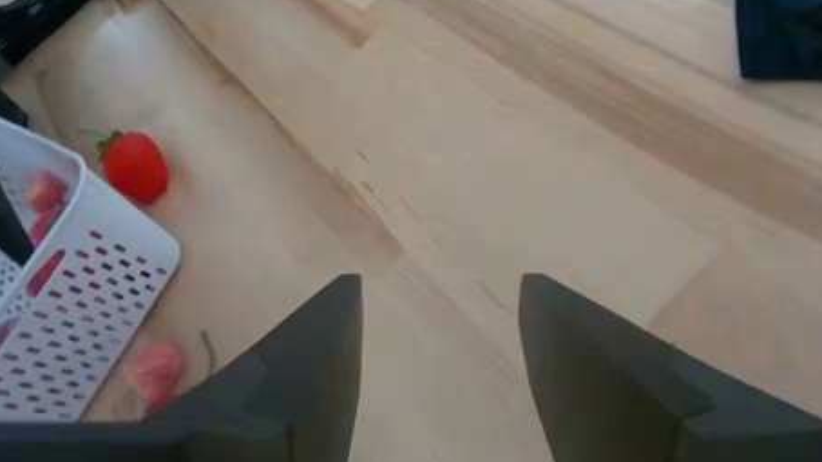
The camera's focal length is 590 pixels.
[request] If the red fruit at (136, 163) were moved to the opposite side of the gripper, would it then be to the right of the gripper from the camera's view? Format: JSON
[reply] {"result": "yes"}
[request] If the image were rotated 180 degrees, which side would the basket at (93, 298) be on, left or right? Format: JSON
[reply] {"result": "right"}
